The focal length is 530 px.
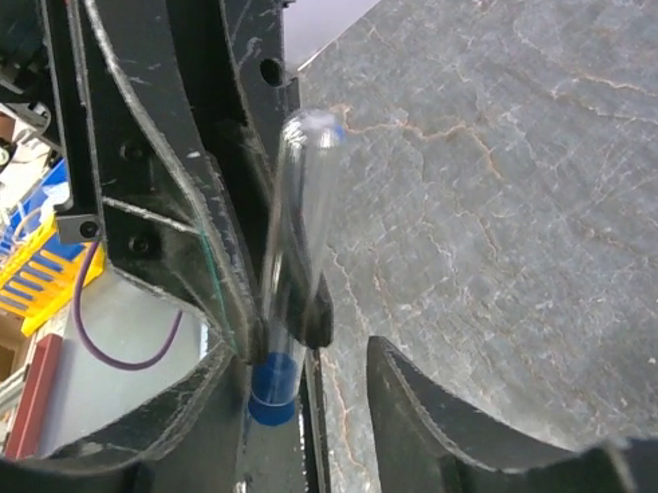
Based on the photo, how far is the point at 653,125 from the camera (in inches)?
13.31

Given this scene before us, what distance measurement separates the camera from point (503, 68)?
0.451 metres

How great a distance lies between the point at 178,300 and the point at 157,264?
0.071 ft

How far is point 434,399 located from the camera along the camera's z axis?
3.74 inches

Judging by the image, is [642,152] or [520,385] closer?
[520,385]

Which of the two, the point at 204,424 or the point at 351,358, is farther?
the point at 351,358

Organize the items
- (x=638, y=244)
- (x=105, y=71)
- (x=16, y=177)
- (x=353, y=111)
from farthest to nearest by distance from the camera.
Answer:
(x=16, y=177)
(x=353, y=111)
(x=638, y=244)
(x=105, y=71)

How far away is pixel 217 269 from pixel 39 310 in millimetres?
889

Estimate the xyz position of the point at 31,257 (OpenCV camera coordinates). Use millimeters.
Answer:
(-464, 18, 799)

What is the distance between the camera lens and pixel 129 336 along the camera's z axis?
25.77 inches

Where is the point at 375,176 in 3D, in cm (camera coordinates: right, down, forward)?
(4.3, -6.4, 49.2)

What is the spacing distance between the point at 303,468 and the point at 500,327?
178mm

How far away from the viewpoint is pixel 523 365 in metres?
0.315

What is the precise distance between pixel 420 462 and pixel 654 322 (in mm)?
263

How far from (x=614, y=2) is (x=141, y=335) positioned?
1.905 feet

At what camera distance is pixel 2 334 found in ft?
8.063

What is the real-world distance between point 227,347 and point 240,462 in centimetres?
33.1

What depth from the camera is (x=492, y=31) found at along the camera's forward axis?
1.587 feet

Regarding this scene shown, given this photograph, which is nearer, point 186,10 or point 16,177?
point 186,10

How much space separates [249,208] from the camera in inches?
5.87

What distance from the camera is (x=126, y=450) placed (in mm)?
70

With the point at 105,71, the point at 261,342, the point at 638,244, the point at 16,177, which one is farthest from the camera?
the point at 16,177

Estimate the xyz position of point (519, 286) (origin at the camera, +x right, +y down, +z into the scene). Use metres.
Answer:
(0.124, 0.026, 0.343)
